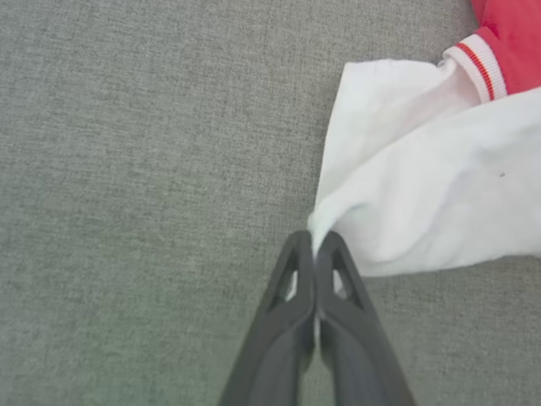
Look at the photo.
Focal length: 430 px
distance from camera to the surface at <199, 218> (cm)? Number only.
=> 14.5
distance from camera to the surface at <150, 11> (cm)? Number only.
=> 16.3
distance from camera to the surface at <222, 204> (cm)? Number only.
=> 14.6
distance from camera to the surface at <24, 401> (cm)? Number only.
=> 13.1
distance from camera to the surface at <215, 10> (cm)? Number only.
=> 16.4
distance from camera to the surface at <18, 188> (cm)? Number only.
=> 14.5
